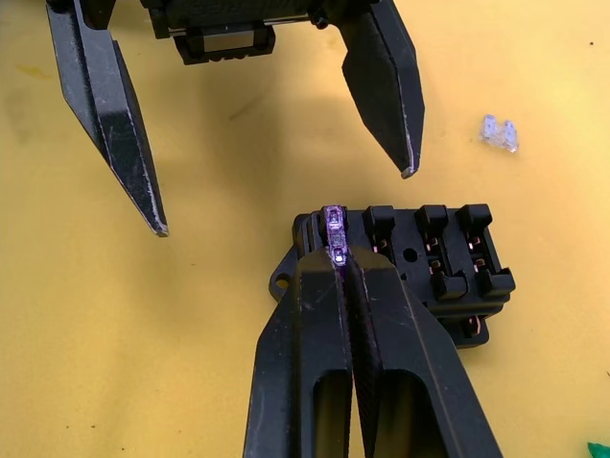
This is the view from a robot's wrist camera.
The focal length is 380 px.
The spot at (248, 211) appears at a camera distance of 14.8 cm.
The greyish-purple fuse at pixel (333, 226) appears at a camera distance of 10.7 cm.
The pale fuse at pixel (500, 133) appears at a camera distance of 19.2 cm.
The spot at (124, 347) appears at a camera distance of 11.9 cm.
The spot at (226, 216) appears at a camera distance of 14.5 cm.
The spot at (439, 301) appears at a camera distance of 12.0 cm.
